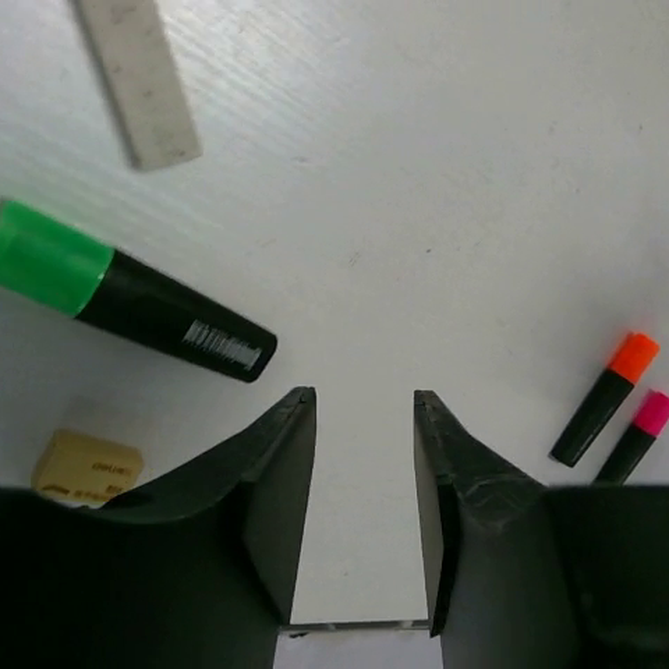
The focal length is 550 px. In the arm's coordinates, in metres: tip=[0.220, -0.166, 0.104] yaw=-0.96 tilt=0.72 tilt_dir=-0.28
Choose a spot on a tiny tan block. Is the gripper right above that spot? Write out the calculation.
Tiny tan block: pixel (88, 470)
Going straight down, the gripper lands at: (238, 296)
Error right in the picture ≈ -0.069 m
Error up in the picture ≈ -0.051 m
Picture right, in the arm's axes = (cos(yaw), sin(yaw)) = (cos(-0.96), sin(-0.96)) = (0.574, -0.819)
Picture up, in the arm's axes = (-sin(yaw), cos(yaw)) = (0.819, 0.574)
Move = error right · picture right + error up · picture up = -0.069 · (0.574, -0.819) + (-0.051) · (0.819, 0.574) = (-0.081, 0.027) m
Goal = tip + move = (0.220, -0.166) + (-0.081, 0.027) = (0.139, -0.139) m
Length of the move = √((-0.081)² + 0.027²) = 0.085 m
Lined up (within 0.02 m)? 0.085 ≥ 0.02, so no
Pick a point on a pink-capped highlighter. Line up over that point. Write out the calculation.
Pink-capped highlighter: pixel (658, 407)
Going straight down, the gripper lands at: (238, 296)
Error right in the picture ≈ 0.309 m
Error up in the picture ≈ -0.154 m
Picture right, in the arm's axes = (cos(yaw), sin(yaw)) = (cos(-0.96), sin(-0.96)) = (0.574, -0.819)
Picture up, in the arm's axes = (-sin(yaw), cos(yaw)) = (0.819, 0.574)
Move = error right · picture right + error up · picture up = 0.309 · (0.574, -0.819) + (-0.154) · (0.819, 0.574) = (0.051, -0.341) m
Goal = tip + move = (0.220, -0.166) + (0.051, -0.341) = (0.271, -0.507) m
Length of the move = √(0.051² + (-0.341)²) = 0.345 m
Lined up already (within 0.02 m)? 0.345 ≥ 0.02, so no
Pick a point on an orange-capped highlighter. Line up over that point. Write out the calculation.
Orange-capped highlighter: pixel (639, 349)
Going straight down, the gripper lands at: (238, 296)
Error right in the picture ≈ 0.262 m
Error up in the picture ≈ -0.089 m
Picture right, in the arm's axes = (cos(yaw), sin(yaw)) = (cos(-0.96), sin(-0.96)) = (0.574, -0.819)
Picture up, in the arm's axes = (-sin(yaw), cos(yaw)) = (0.819, 0.574)
Move = error right · picture right + error up · picture up = 0.262 · (0.574, -0.819) + (-0.089) · (0.819, 0.574) = (0.077, -0.266) m
Goal = tip + move = (0.220, -0.166) + (0.077, -0.266) = (0.297, -0.432) m
Length of the move = √(0.077² + (-0.266)²) = 0.277 m
Lined up already (within 0.02 m)? 0.277 ≥ 0.02, so no
